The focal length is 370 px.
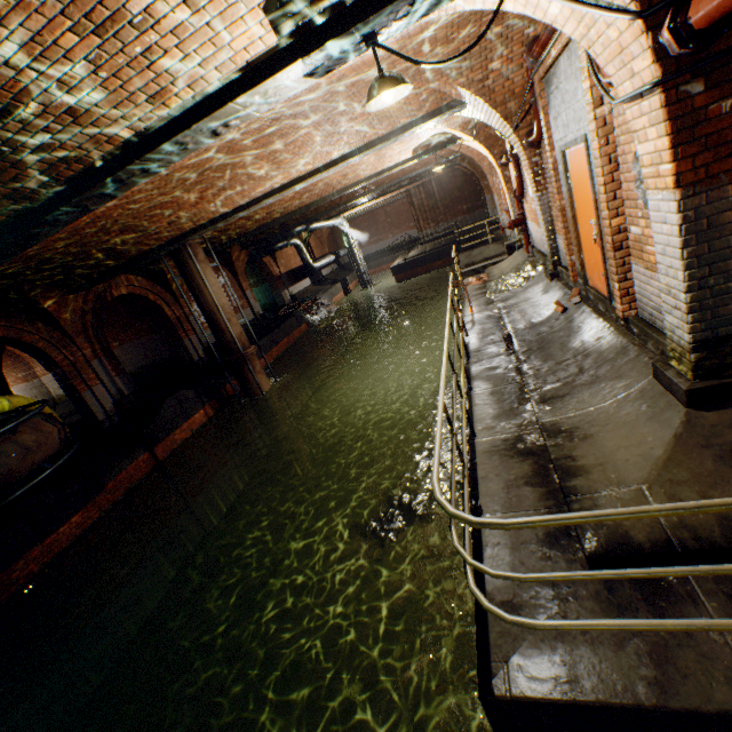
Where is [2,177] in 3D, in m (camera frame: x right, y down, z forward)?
(-3.63, -1.88, 3.66)

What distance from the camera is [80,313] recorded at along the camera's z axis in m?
11.8

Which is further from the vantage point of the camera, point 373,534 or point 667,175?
point 373,534

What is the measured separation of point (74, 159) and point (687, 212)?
554 cm

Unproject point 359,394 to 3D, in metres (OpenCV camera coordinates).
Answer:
(-0.36, 1.60, 20.91)

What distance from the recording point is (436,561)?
30.1 ft

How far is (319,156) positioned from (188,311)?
11.6m

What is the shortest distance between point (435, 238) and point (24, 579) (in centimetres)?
2646

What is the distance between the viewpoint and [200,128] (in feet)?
12.0

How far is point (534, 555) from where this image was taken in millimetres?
2979

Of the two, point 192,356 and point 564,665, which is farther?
point 192,356

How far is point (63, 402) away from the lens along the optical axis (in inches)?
815

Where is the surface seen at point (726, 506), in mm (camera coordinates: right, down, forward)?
(1455, 565, 1476)

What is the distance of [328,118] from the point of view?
6.30 meters

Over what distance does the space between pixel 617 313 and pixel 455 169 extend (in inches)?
936

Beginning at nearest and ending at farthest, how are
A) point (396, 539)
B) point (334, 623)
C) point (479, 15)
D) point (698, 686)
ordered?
point (698, 686) < point (479, 15) < point (334, 623) < point (396, 539)

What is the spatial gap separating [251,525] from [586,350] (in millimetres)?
11943

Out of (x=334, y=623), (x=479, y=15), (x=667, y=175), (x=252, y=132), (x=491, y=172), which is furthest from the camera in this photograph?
(x=491, y=172)

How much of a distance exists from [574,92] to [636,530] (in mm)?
4870

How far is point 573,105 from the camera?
458 centimetres

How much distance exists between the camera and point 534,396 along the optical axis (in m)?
4.82

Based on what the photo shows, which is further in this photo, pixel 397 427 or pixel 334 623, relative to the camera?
pixel 397 427

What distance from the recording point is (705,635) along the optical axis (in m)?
2.16
